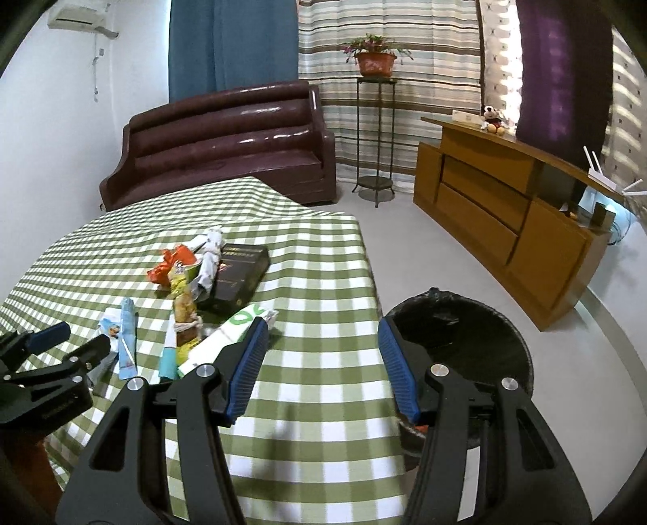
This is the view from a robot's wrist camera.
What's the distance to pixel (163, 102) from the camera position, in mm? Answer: About 1743 mm from the camera.
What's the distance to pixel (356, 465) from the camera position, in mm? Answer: About 108 mm from the camera.
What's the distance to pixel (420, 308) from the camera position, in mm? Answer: About 329 mm from the camera.
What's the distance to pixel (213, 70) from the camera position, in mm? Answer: About 1631 mm from the camera.
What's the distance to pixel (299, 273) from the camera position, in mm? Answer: About 255 mm from the camera.
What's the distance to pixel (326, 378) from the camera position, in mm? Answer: About 161 mm from the camera.
